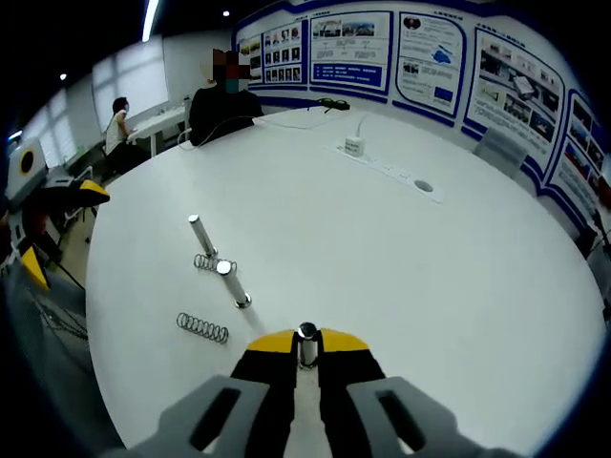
3D distance between pixel (179, 275) and pixel (158, 337) (mm): 80
pixel (158, 337)/pixel (411, 221) closer to camera: pixel (158, 337)
pixel (179, 275) observed depth (mm): 196
camera depth of pixel (462, 229) (mm): 255
